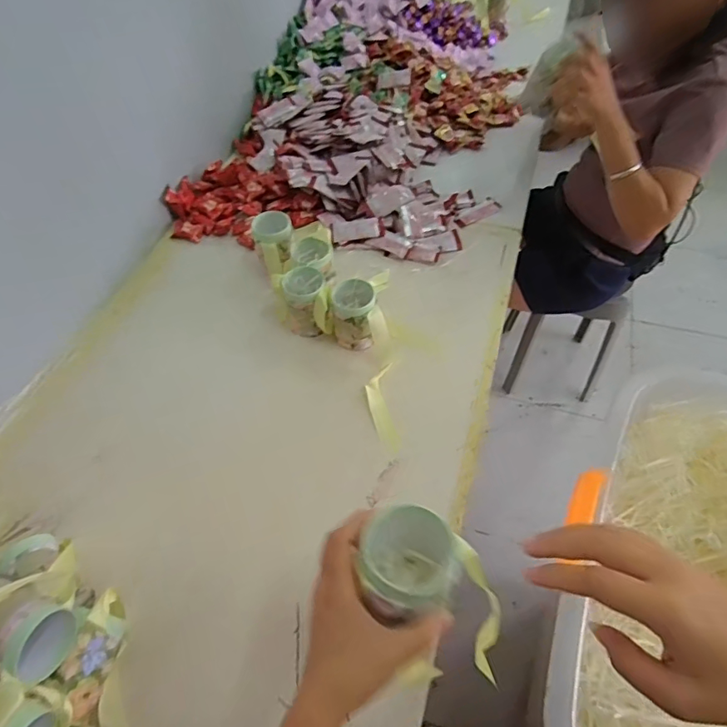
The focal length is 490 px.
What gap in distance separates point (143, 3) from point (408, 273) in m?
0.715

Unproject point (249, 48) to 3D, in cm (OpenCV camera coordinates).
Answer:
(-27.4, -75.4, 117.2)

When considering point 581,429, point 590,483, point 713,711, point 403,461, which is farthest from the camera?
point 581,429

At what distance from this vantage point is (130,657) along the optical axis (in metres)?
0.546

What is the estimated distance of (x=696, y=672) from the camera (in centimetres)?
25.0

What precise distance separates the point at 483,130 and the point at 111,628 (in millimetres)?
1189

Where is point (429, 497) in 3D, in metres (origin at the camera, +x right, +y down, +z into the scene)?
(0.087, 0.176, 0.647)

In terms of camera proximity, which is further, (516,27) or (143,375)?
(516,27)

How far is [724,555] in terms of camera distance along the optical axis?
1.749 feet

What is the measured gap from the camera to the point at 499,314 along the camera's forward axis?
2.745ft

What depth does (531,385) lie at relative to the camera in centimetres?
154.2

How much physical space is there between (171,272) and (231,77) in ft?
1.760

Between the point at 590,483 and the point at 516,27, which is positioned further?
the point at 516,27

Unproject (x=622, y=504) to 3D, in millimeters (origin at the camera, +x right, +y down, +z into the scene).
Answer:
(298, 162, 563)

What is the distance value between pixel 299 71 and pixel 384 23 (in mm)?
283

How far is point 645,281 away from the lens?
1790mm

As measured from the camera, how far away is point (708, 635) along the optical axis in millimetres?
246

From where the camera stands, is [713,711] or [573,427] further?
[573,427]

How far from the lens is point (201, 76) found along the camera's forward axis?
3.479ft

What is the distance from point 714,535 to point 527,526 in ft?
2.757

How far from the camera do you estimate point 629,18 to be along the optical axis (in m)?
0.844

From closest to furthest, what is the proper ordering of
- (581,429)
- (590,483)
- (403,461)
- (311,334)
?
(590,483) → (403,461) → (311,334) → (581,429)

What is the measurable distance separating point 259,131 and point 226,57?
6.86 inches
